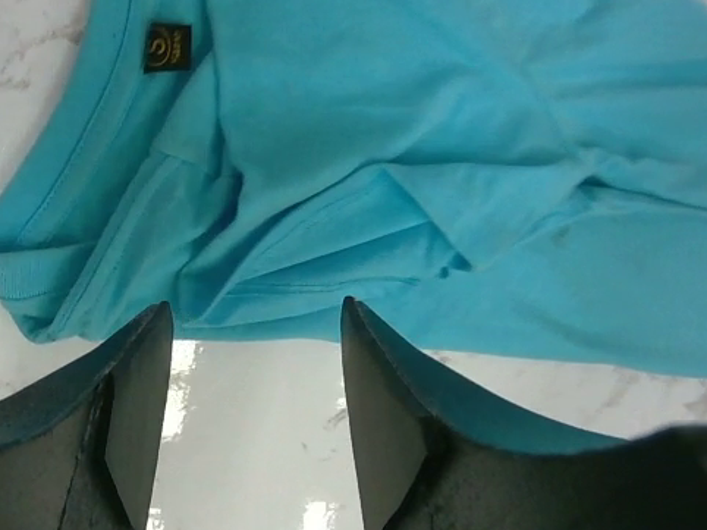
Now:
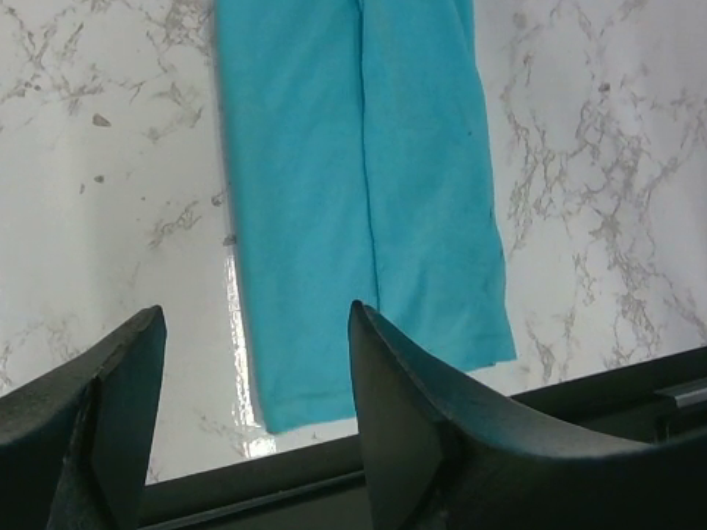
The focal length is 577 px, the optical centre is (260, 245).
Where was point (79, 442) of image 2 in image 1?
on the gripper
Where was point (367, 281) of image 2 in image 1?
hidden
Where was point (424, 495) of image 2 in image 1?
on the gripper
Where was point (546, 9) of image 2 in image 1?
out of view
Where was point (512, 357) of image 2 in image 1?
hidden
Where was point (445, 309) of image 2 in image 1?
hidden
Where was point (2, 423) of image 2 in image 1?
on the gripper
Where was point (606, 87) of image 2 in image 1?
out of view
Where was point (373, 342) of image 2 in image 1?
on the gripper
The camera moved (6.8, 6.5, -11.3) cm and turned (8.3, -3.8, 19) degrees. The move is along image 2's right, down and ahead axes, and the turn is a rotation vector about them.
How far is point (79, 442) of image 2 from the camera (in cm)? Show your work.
Same point in image 1: it moves with the camera, so can't triangulate
Depth ≈ 7.9 cm
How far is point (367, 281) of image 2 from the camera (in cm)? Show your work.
Same point in image 1: hidden, so can't triangulate
Depth ≈ 38.4 cm
